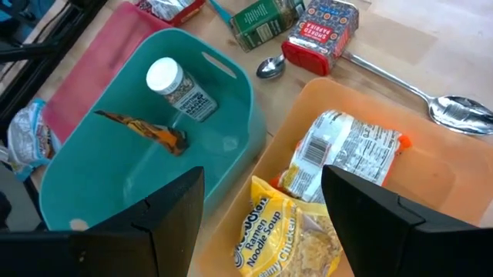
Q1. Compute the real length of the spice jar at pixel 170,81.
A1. 10.2 cm

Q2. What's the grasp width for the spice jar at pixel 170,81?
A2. 4.1 cm

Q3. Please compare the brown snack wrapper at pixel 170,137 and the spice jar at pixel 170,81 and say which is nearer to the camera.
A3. the spice jar

